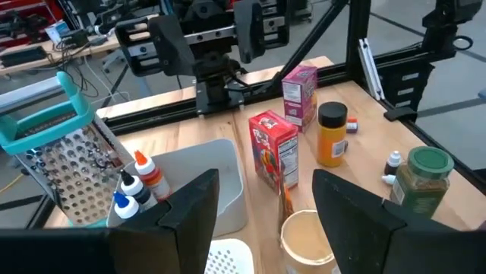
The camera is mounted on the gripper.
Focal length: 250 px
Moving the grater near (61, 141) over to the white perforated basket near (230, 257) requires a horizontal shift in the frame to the right.
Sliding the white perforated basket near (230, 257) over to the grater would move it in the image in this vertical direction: up.
